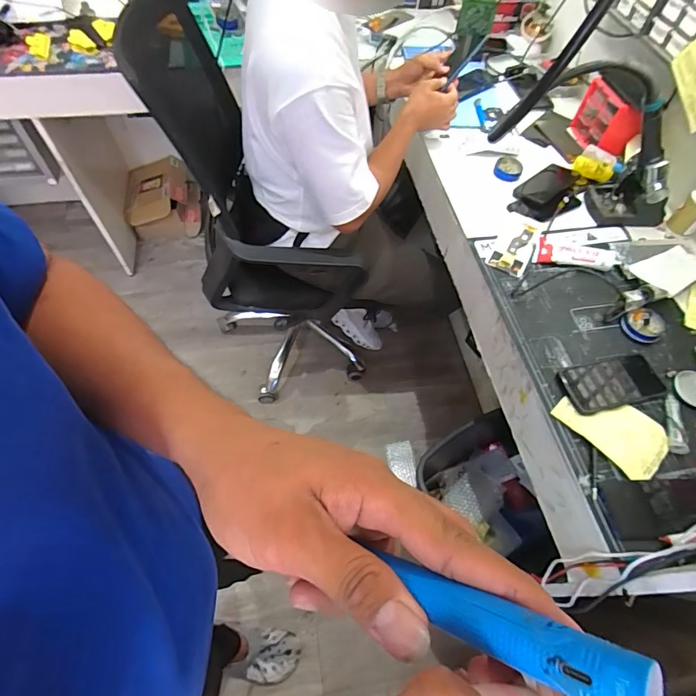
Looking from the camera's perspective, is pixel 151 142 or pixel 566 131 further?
pixel 151 142

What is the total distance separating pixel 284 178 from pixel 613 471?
76.9cm

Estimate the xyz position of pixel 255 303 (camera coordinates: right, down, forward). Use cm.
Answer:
(-23.8, -11.6, 108.7)

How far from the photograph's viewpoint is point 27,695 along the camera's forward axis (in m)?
0.159

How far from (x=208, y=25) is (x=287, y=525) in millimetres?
1376

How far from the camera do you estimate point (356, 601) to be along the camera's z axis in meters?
0.163

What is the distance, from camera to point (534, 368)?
668mm

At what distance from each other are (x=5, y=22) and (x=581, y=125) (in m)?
1.428

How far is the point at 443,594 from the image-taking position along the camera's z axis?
159 mm

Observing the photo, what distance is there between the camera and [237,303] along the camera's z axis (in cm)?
107.5

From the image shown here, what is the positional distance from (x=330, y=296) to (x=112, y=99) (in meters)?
0.736

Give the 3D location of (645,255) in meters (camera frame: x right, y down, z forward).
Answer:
(0.546, -0.169, 0.771)

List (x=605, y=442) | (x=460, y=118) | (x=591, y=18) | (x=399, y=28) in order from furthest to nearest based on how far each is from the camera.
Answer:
(x=399, y=28) → (x=460, y=118) → (x=605, y=442) → (x=591, y=18)

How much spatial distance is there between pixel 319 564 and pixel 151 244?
1894 mm

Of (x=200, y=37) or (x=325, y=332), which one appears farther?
(x=325, y=332)

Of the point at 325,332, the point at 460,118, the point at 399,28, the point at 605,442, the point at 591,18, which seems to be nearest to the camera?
the point at 591,18

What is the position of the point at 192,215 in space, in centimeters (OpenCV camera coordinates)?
(-64.1, -54.7, 173.7)

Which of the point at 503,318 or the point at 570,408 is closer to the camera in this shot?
the point at 570,408

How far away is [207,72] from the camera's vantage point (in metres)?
1.024

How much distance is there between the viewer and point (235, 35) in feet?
3.690

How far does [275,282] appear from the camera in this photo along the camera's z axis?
105.2 cm

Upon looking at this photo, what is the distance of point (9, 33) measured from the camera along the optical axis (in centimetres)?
101.9

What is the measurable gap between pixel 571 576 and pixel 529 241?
564 mm
